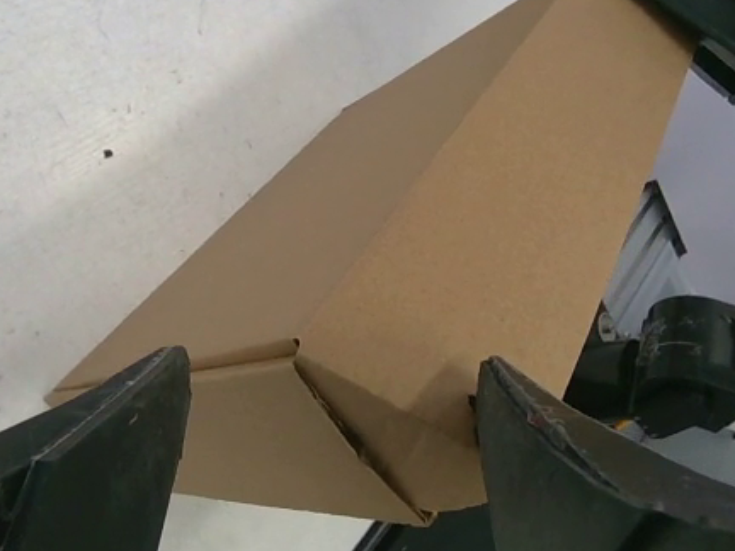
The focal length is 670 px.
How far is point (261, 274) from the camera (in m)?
0.213
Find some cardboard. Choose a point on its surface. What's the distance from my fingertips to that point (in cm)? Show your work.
Where the fingertips would meet: at (327, 368), depth ~ 14.9 cm
Cardboard: at (443, 233), depth ~ 17.9 cm
Ahead = object depth - fingertip depth = 17.9 - 14.9 = 3.0 cm
Right of the fingertips ~ 3.0 cm
Down from the fingertips ~ -3.3 cm
Total distance = sqrt(ahead**2 + right**2 + down**2) = sqrt(3.0**2 + 3.0**2 + (-3.3)**2) = 5.4 cm
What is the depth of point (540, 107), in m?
0.221
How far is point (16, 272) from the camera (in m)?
0.288
